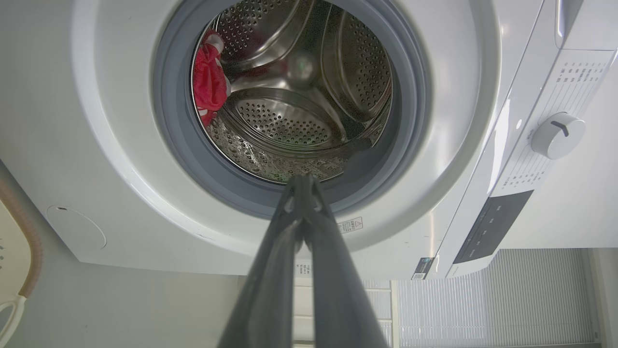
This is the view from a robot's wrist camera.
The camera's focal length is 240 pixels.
(1) Guess how far the surface at [59, 67] is from the lens.
Solution: Around 0.263 metres.
(2) Guess how far the surface at [500, 22] is from the lens.
Solution: Around 0.226 metres.
(3) Guess how far the surface at [524, 63] is from the lens.
Solution: Around 0.246 metres.
(4) Guess how far the surface at [174, 62] is from the lens.
Solution: Around 0.278 metres.
(5) Guess how far the surface at [133, 67] is from the lens.
Solution: Around 0.282 metres.
